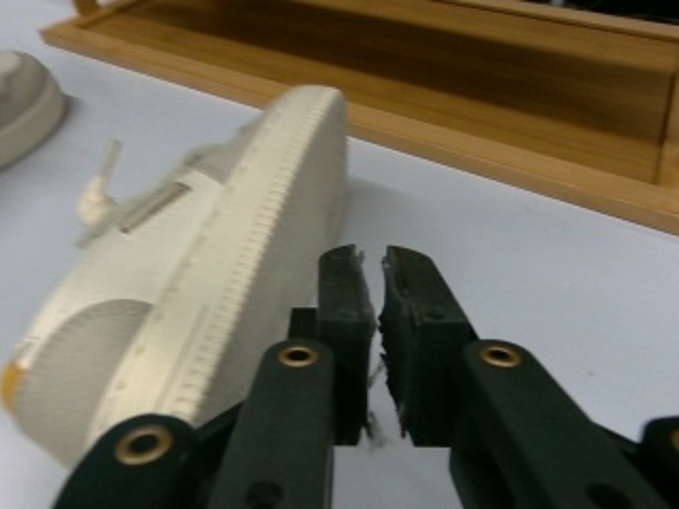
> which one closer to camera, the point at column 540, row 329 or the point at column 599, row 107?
That would be the point at column 540, row 329.
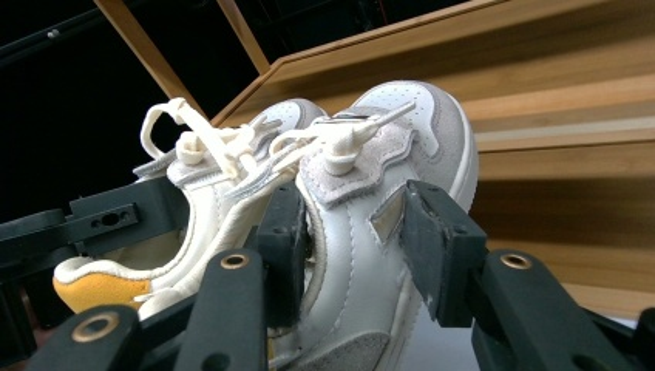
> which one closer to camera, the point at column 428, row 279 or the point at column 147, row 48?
That would be the point at column 428, row 279.
